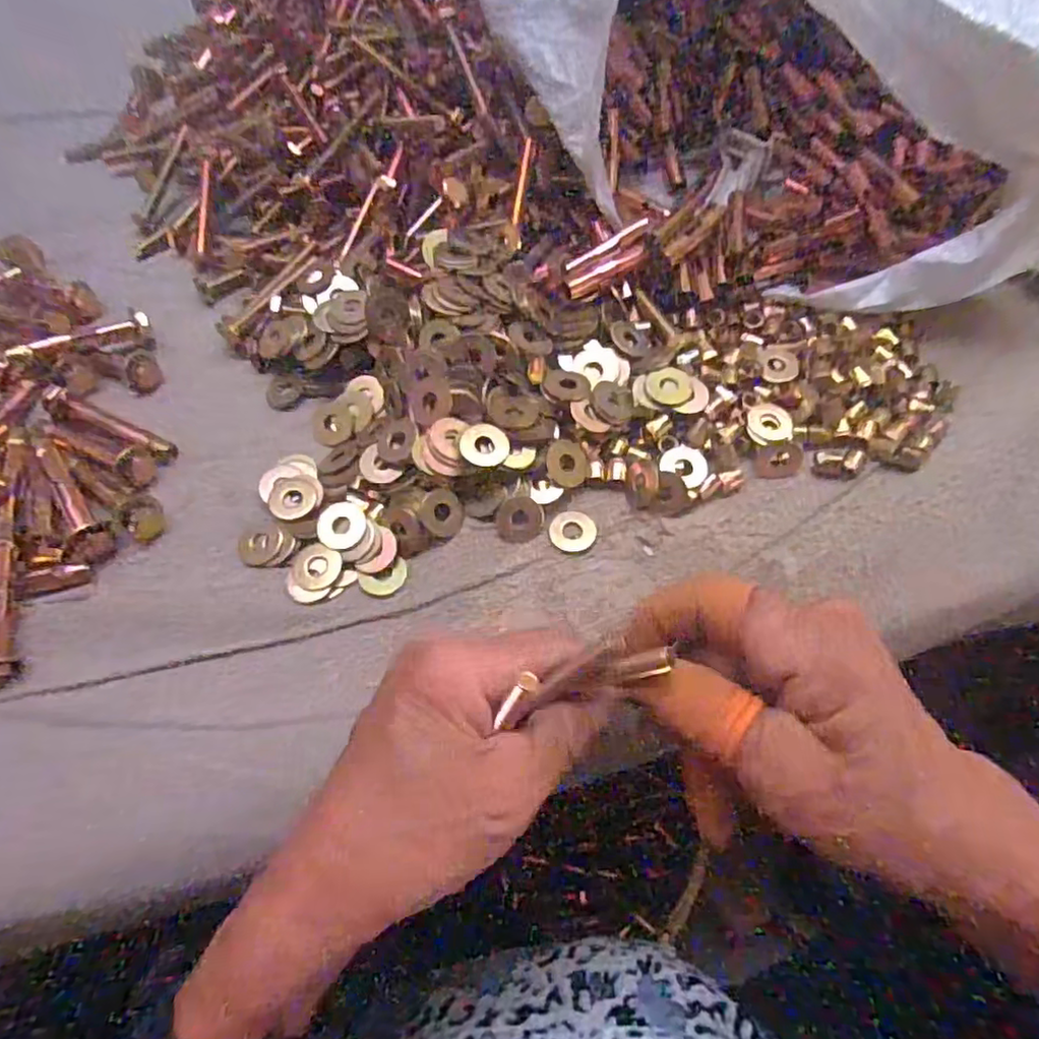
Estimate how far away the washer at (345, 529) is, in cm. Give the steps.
Opposite edges: (316, 525), (367, 525)
True size ≈ 2.2 cm
Size in the image = 367 − 316 = 51 px
Focal length ≈ 650 px
Distance = focal length × true size / size in the image = 650 × 2.2 / 51 = 28.0 cm
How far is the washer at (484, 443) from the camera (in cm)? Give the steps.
Opposite edges: (458, 446), (510, 446)
True size ≈ 2.2 cm
Size in the image = 510 − 458 = 52 px
Distance = focal length × true size / size in the image = 650 × 2.2 / 52 = 27.5 cm
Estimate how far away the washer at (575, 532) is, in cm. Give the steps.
Opposite edges: (547, 532), (597, 532)
True size ≈ 2.2 cm
Size in the image = 597 − 547 = 50 px
Distance = focal length × true size / size in the image = 650 × 2.2 / 50 = 28.6 cm
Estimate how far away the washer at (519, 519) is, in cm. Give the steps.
Opposite edges: (494, 518), (544, 518)
True size ≈ 2.2 cm
Size in the image = 544 − 494 = 50 px
Distance = focal length × true size / size in the image = 650 × 2.2 / 50 = 28.6 cm
